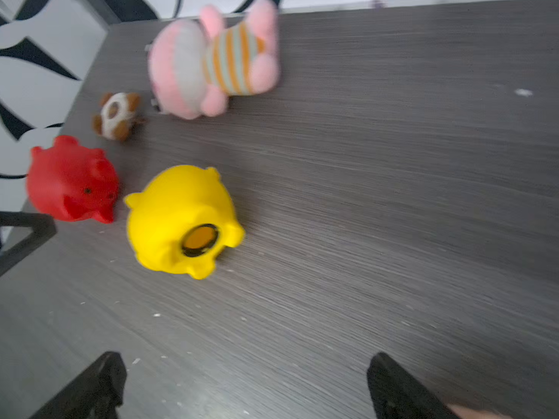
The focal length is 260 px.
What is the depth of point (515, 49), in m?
0.264
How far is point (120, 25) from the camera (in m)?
0.584
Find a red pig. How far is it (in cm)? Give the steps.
Location: (71, 174)
Opposite edges: (67, 221), (78, 144)
Span in pixels = sqrt((78 - 67)**2 + (221 - 144)**2) = 78 px
True span ~ 10.1 cm
Depth = focal length * true span / span in pixels = 260 * 10.1 / 78 = 33.7 cm
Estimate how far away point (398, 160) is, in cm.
27.5
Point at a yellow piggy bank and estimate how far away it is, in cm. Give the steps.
Location: (183, 224)
Opposite edges: (132, 247), (232, 203)
Span in pixels = sqrt((232 - 132)**2 + (247 - 203)**2) = 109 px
True span ~ 10.5 cm
Depth = focal length * true span / span in pixels = 260 * 10.5 / 109 = 25.0 cm
